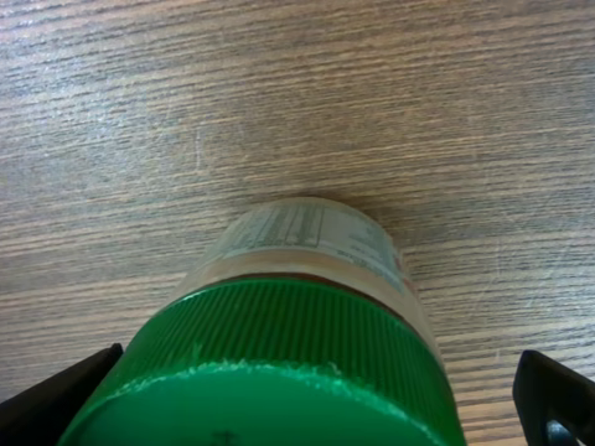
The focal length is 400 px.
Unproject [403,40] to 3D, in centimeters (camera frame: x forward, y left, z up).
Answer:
(11.1, -3.0, 5.2)

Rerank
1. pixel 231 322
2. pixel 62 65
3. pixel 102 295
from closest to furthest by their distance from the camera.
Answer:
1. pixel 231 322
2. pixel 62 65
3. pixel 102 295

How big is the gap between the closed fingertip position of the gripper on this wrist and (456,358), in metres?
0.071

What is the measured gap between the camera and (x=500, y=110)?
114mm

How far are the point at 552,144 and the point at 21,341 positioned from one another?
200 millimetres

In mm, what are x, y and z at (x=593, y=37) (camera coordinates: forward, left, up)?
(105, -82, 51)

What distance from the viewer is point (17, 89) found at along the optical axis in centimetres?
12.9

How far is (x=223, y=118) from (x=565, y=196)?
108 mm

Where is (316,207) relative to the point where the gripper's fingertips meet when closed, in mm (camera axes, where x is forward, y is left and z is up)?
(24, 0, 39)

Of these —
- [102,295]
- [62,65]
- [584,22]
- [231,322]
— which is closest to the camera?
[231,322]

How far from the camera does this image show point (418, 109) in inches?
4.59

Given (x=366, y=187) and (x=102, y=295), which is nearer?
(x=366, y=187)

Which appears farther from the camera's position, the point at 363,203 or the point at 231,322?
the point at 363,203

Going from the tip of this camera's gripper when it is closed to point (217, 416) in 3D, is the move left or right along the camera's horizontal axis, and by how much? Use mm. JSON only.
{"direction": "left", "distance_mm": 17}

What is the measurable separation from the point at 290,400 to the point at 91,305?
0.121 meters

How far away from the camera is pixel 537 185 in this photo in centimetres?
11.9

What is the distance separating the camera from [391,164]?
0.122 metres

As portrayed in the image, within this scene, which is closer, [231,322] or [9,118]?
[231,322]

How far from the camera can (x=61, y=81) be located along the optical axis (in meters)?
0.126

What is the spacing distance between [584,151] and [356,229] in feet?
0.243

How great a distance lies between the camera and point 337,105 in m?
0.119

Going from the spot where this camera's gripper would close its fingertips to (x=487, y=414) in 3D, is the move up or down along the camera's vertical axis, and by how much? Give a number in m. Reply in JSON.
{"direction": "down", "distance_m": 0.038}

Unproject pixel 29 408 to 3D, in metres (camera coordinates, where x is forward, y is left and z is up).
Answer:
(0.068, 0.044, -0.030)

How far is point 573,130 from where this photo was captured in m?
0.113

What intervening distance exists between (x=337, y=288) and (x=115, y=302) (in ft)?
0.349

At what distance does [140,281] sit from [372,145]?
93mm

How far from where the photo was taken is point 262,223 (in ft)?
0.356
